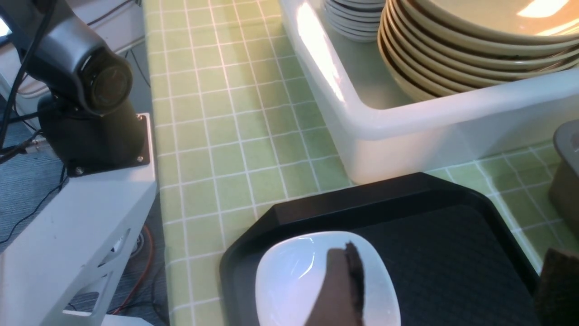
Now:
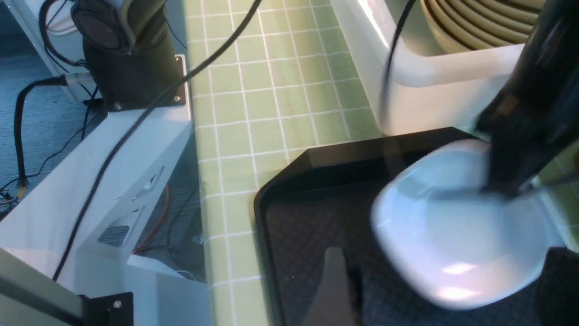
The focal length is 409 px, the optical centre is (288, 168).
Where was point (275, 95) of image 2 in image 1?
[242, 149]
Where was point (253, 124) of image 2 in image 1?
[220, 180]
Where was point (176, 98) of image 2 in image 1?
[139, 158]
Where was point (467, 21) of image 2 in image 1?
[424, 67]
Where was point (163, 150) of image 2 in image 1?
[127, 213]
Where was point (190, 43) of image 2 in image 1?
[154, 101]
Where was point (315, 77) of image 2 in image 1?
[281, 127]
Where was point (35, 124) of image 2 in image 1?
[15, 182]
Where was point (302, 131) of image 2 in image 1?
[270, 184]
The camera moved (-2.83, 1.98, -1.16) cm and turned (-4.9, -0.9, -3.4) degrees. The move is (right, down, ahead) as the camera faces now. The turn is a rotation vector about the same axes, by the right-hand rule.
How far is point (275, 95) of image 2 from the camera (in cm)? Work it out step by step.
In image 1: (242, 149)
Lens distortion: small
With the camera's turn undone = (242, 149) rotated by (4.9, 0.9, 3.4) degrees = (250, 111)
Parallax in x = 250 - 275 = -25 px
Pixels from centre = 250 - 288 = -38 px
Depth = (focal length · move right - pixels from centre · move ahead) / parallax = (409 · (-2.83) - (-38) · (-1.16)) / (-25) = (-1157.47 - 44.08) / (-25) = -1201.55 / (-25) = 48.1 cm
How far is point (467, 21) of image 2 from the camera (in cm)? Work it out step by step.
In image 1: (424, 67)
Lens distortion: small
With the camera's turn undone = (424, 67) rotated by (4.9, 0.9, 3.4) degrees = (442, 37)
Parallax in x = 442 - 467 = -25 px
Pixels from centre = 442 - 288 = 154 px
Depth = (focal length · move right - pixels from centre · move ahead) / parallax = (409 · (-2.83) - 154 · (-1.16)) / (-25) = (-1157.47 - (-178.64)) / (-25) = -978.83 / (-25) = 39.2 cm
